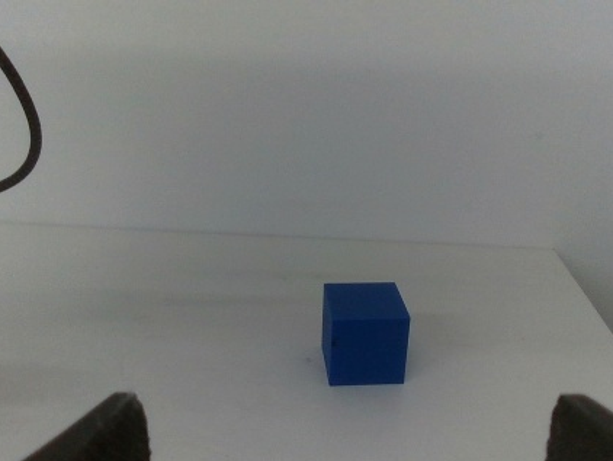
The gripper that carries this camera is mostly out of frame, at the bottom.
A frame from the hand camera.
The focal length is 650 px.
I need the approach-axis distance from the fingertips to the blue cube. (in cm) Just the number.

27.4

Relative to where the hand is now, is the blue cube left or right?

right

